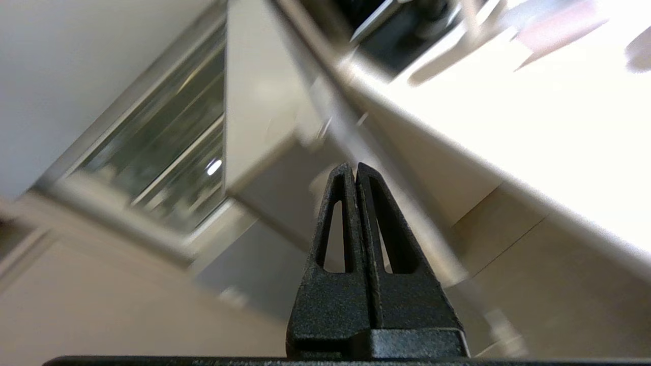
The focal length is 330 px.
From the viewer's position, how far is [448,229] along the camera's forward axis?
129.4cm

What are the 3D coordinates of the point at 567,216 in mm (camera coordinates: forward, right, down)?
(348, 256, 37)

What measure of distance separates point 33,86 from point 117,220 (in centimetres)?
34.0

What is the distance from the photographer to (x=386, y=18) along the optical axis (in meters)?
0.86

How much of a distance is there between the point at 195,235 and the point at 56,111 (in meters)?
0.42

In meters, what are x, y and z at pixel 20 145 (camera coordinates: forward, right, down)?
(0.579, -0.545, -0.065)

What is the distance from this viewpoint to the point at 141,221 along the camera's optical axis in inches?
31.81

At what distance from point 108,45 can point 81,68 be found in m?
0.06

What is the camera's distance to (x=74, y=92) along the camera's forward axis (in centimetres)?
57.6

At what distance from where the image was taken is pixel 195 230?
0.88 metres

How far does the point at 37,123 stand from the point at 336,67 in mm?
604

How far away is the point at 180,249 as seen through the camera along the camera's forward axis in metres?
0.87

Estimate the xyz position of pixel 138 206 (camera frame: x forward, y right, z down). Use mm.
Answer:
(801, -464, 60)

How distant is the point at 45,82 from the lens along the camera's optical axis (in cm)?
55.3

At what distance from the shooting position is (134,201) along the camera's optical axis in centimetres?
79.6

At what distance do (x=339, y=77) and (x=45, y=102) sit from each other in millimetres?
582

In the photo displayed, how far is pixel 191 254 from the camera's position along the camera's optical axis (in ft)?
2.90

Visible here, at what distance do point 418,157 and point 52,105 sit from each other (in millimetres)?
921
